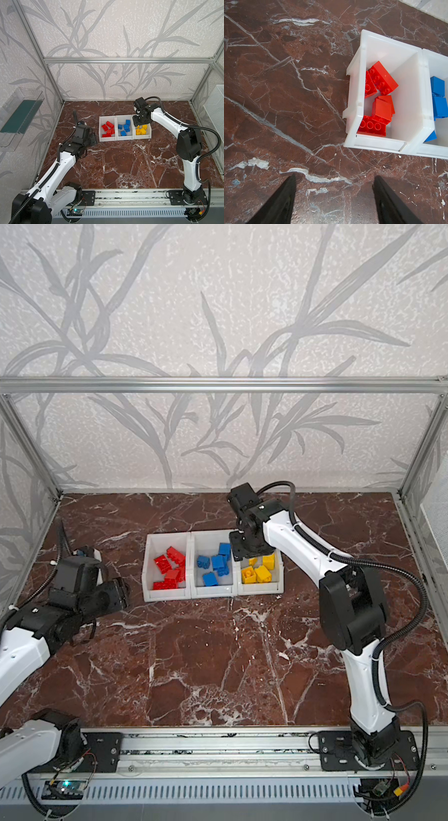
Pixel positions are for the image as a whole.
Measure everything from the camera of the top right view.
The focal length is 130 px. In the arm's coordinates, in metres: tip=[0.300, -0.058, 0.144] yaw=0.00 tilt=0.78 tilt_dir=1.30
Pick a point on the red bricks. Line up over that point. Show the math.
Red bricks: at (382, 81)
Spot straight below the gripper: (315, 164)
Error right in the picture ~ 0.126 m
Error up in the picture ~ 0.146 m
Picture right, in the arm's axes = (cos(yaw), sin(yaw)) = (cos(0.00), sin(0.00)) = (1.000, 0.000)
Picture up, in the arm's axes = (-sin(yaw), cos(yaw)) = (0.000, 1.000)
Move = error right * picture right + error up * picture up = 0.126 * (1.000, 0.000) + 0.146 * (0.000, 1.000) = (0.126, 0.146) m
Target = tip + move = (0.300, -0.058) + (0.126, 0.146) = (0.426, 0.088) m
Length of the move = sqrt(0.126**2 + 0.146**2) = 0.193 m
Already lined up (within 0.02 m)? 0.193 >= 0.02, so no
